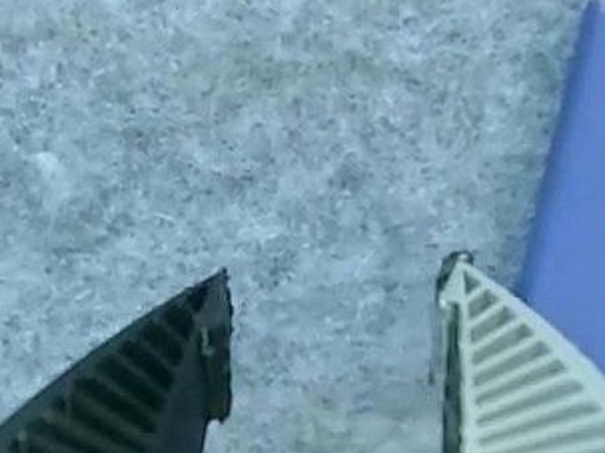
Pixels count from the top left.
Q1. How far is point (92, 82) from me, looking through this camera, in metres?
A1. About 0.131 m from the camera.

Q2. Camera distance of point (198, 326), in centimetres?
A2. I'd estimate 11.5 cm.

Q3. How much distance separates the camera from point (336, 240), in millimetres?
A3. Around 132 mm.

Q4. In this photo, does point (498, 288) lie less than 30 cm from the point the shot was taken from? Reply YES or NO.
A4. YES.

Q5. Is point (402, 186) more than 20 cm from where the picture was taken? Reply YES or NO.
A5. NO.

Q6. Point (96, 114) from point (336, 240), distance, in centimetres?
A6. Somewhere around 4.0 cm.

